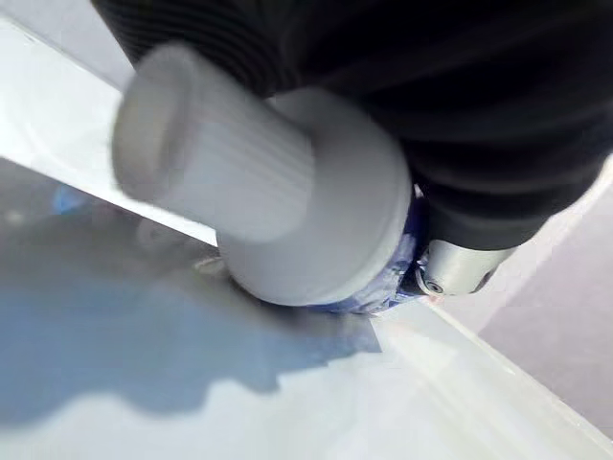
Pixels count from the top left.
> What distance is there between the white ribbed cap at pixel (220, 163) and the point at (287, 408) in m? Digits only.
0.056
> What's the distance between the point at (255, 421) and the point at (264, 435) in m? Digits only.
0.003
> I want to know how far the point at (268, 15) is from the point at (217, 50). I need it in m. Digits only.
0.026
> which is deeper the point at (160, 297) or the white ribbed cap at pixel (220, 163)
point at (160, 297)
> how far the point at (160, 297) from the point at (209, 329)
I need it in m. Digits only.
0.015
> What's the range from the camera to the point at (268, 15) in m? Digits only.
0.065
